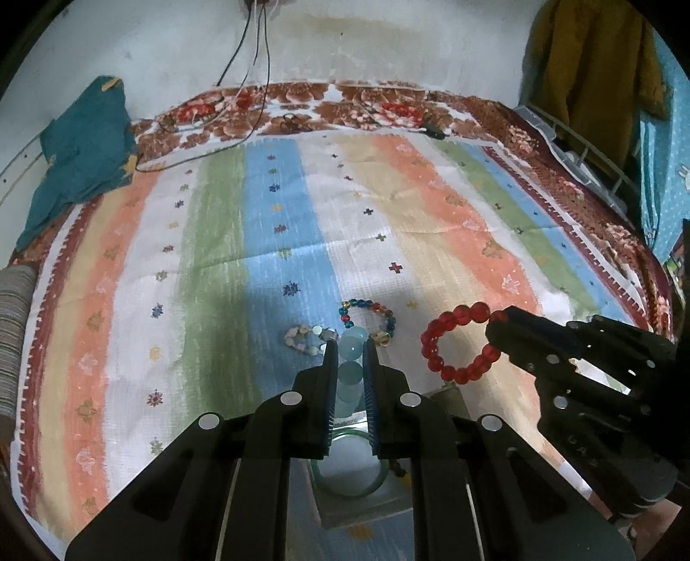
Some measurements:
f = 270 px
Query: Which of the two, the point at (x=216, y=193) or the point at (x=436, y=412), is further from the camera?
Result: the point at (x=216, y=193)
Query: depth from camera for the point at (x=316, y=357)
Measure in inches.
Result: ~11.2in
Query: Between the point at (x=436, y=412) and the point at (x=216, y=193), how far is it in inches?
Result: ~19.8in
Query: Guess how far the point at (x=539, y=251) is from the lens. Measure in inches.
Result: ~17.3in
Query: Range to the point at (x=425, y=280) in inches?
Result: ~14.0in
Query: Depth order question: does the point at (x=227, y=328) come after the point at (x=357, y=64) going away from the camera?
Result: no
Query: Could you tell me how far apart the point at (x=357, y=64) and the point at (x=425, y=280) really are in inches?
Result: ~34.2in
